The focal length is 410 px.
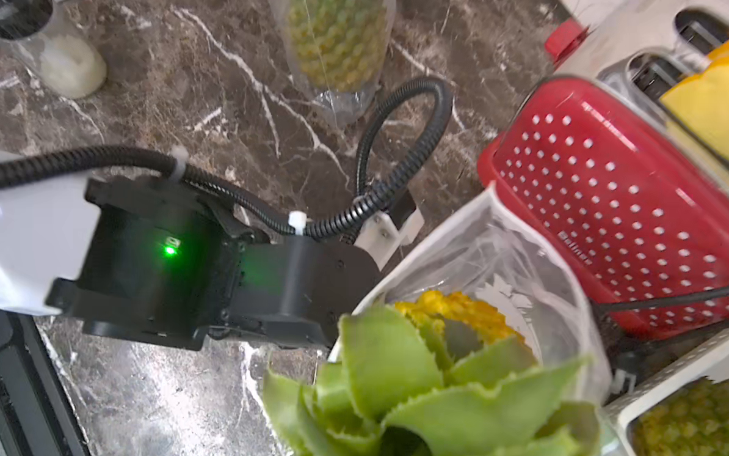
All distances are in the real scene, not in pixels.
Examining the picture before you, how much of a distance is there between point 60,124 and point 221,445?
1.257 feet

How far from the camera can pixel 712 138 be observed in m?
0.282

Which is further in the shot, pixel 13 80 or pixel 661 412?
pixel 13 80

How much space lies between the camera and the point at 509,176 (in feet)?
1.379

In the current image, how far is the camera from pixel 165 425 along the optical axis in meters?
0.406

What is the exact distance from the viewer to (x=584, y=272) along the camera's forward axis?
40.9 cm

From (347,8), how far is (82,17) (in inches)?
14.39

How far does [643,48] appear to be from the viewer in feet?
0.998

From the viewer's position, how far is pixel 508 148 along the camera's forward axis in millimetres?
402

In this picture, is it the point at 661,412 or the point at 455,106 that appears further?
the point at 455,106

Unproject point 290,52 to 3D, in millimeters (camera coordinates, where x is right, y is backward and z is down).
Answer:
(-78, -481, -180)

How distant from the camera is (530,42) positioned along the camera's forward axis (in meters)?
0.545

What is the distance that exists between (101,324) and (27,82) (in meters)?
0.455

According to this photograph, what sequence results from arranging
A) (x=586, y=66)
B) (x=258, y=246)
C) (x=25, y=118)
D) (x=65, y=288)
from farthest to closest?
(x=25, y=118), (x=586, y=66), (x=258, y=246), (x=65, y=288)

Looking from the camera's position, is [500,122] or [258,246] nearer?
[258,246]

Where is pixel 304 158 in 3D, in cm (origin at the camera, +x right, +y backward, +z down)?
(-6.6, -49.4, -7.4)

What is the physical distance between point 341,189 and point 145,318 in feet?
0.944

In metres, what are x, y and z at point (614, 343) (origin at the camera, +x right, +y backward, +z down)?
(0.275, -0.417, 0.117)

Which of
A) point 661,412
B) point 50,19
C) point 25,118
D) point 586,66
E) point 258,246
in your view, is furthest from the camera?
point 25,118

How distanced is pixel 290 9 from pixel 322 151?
0.452 ft

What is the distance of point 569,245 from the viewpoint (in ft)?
1.326

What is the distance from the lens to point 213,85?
525 millimetres

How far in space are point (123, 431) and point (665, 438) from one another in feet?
1.649
